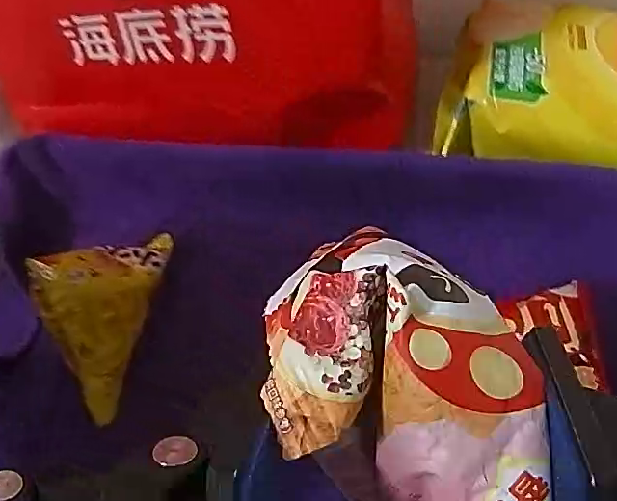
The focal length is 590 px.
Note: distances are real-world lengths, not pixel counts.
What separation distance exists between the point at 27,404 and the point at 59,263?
0.250ft

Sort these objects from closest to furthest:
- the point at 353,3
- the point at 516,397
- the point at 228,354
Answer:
the point at 516,397 → the point at 353,3 → the point at 228,354

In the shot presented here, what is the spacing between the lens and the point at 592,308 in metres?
0.210

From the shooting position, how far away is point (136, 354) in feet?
0.810

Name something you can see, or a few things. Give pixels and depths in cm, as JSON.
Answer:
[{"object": "pink-and-red foil snack packet", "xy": [433, 401], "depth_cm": 8.7}, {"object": "small yellow foil packet", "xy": [100, 314], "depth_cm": 22.3}, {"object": "purple cloth-lined tray", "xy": [308, 208], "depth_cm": 26.8}]

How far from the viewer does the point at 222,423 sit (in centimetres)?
9.1

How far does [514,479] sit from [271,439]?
38mm

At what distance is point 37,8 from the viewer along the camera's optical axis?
251 millimetres

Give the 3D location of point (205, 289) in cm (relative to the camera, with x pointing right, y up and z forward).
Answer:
(-4.6, -1.8, 26.2)

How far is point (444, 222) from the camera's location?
0.248 meters

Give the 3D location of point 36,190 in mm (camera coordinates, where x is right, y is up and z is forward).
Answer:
(-148, 28, 296)

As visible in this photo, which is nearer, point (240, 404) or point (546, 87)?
point (240, 404)

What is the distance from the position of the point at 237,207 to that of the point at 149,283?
0.185ft

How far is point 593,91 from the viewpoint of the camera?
0.806ft

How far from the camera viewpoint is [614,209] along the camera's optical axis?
21.9cm

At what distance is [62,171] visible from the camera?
11.91 inches

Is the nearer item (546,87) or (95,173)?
(546,87)

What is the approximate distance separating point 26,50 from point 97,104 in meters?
0.050
